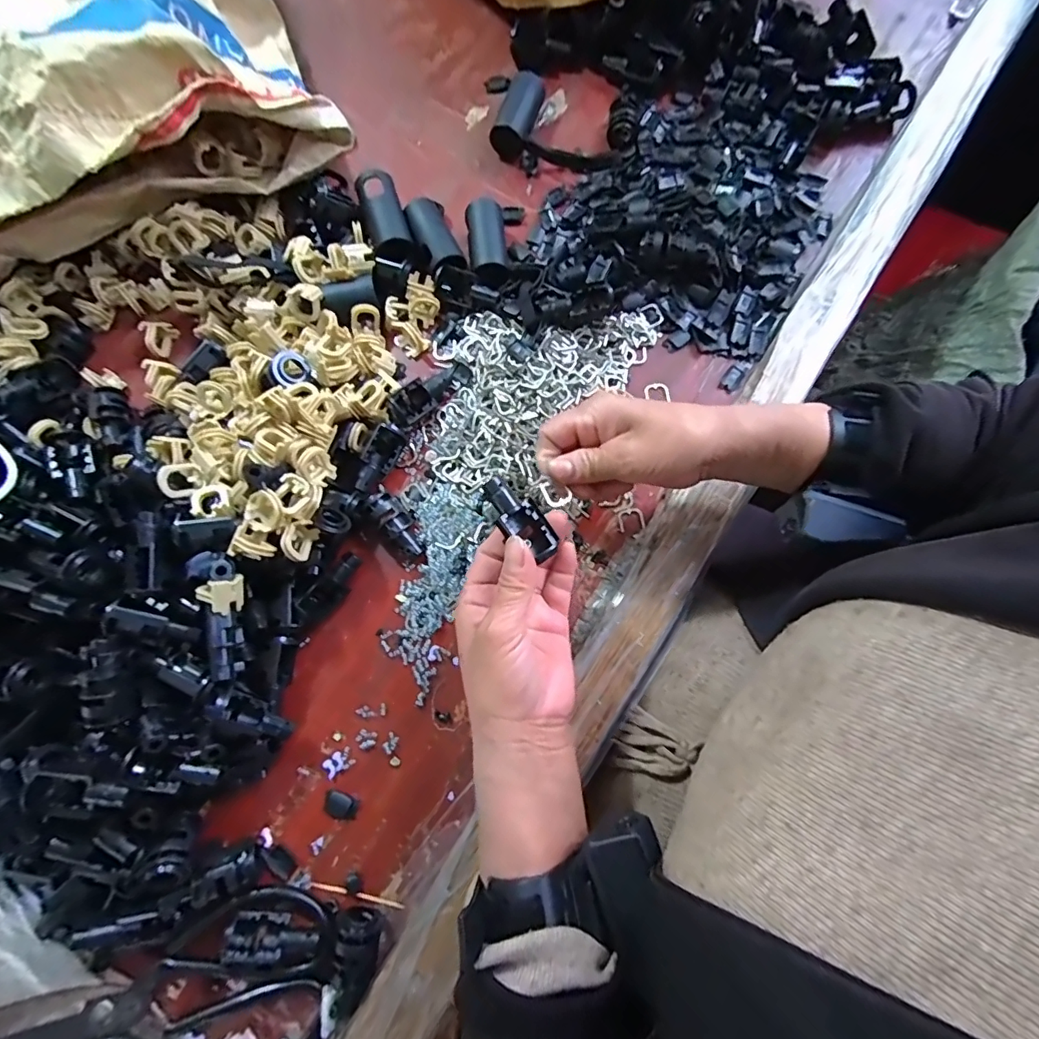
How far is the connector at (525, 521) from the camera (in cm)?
27.8
